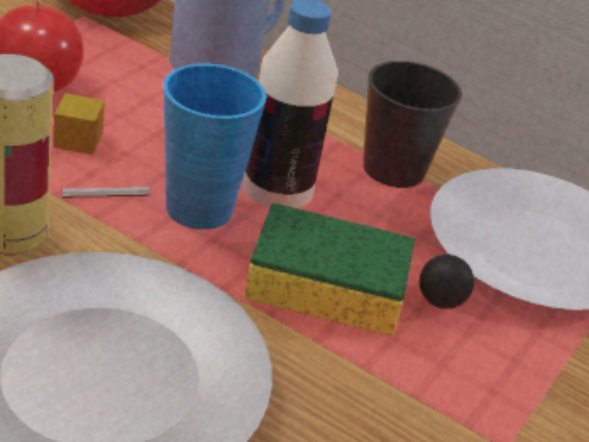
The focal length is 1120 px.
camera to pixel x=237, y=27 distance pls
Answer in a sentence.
The z-distance from the camera to pixel x=237, y=27 is 0.976 metres.
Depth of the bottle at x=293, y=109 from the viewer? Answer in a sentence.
The depth of the bottle at x=293, y=109 is 0.821 metres.
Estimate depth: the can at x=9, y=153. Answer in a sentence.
The can at x=9, y=153 has a depth from the camera of 0.729 metres.
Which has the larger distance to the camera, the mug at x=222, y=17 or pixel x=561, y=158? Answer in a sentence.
From the camera's viewpoint, the farther of the mug at x=222, y=17 and pixel x=561, y=158 is pixel x=561, y=158.
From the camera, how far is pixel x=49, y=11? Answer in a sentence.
Pixel x=49, y=11 lies at roughly 0.926 metres from the camera.
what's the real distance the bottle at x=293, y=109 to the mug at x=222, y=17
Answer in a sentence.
The distance from the bottle at x=293, y=109 to the mug at x=222, y=17 is 0.184 metres.
